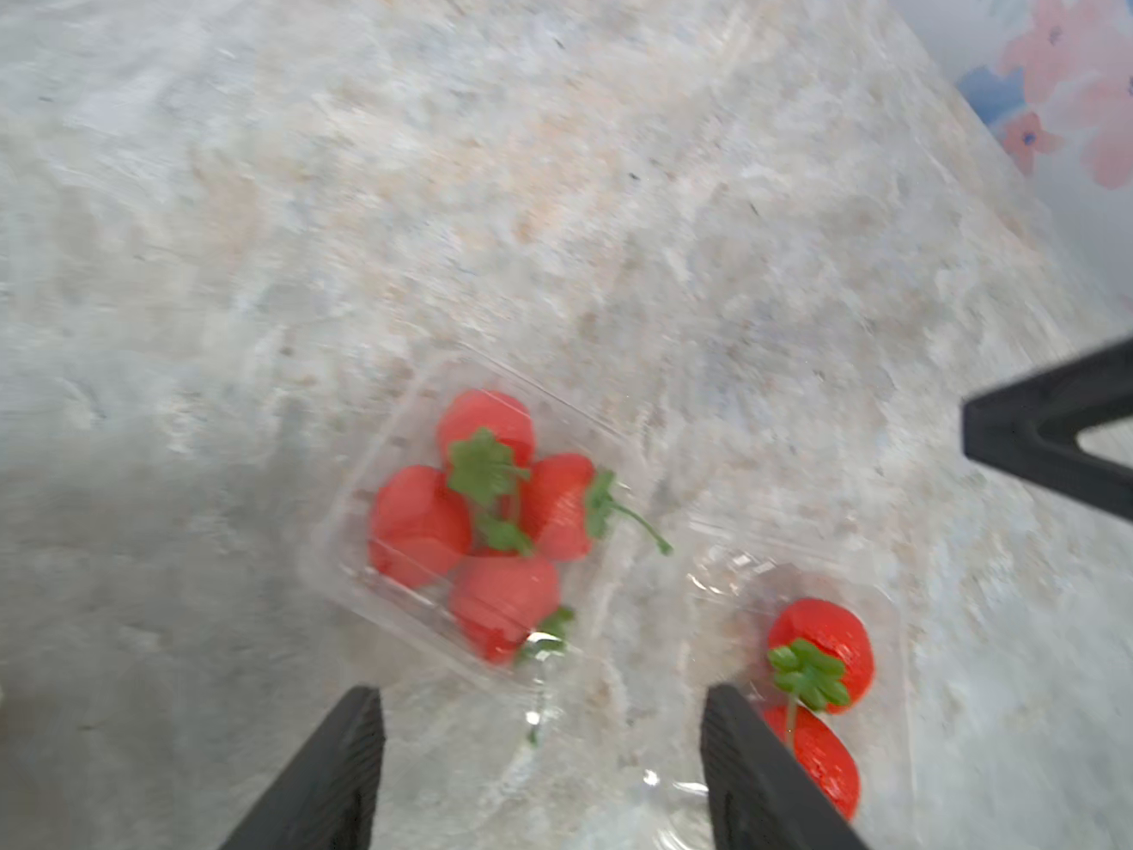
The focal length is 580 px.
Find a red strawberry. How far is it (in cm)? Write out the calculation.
Location: (417, 518)
Edge pixels: (379, 491), (453, 566)
Apparent size = sqrt((453 - 379)^2 + (566 - 491)^2) = 105 px
True size: about 3.7 cm
Distance from the camera = focal length * true size / apparent size = 580 * 3.7 / 105 = 20.4 cm
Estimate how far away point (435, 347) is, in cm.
27.7
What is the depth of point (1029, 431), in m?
0.14
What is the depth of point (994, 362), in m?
0.35
